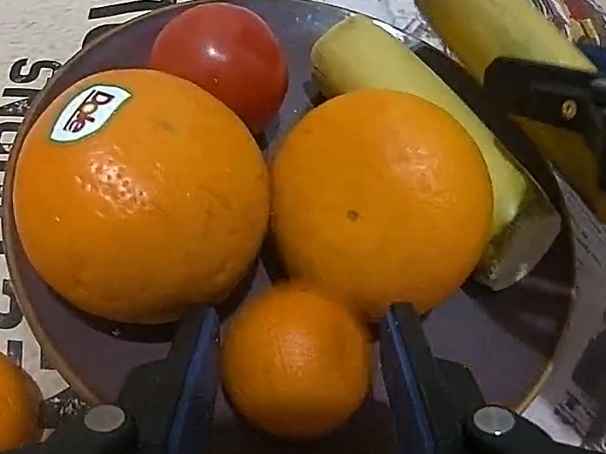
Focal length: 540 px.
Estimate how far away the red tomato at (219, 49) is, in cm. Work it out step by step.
Physical size ≈ 4.5 cm
Edges: (171, 18), (285, 92)
Size in the image = √((285 - 171)² + (92 - 18)²) = 136 px
Distance from the camera = focal length × physical size / size in the image = 540 × 4.5 / 136 = 17.9 cm
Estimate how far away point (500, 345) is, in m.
0.160
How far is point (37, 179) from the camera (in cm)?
11.1
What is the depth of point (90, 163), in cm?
11.0
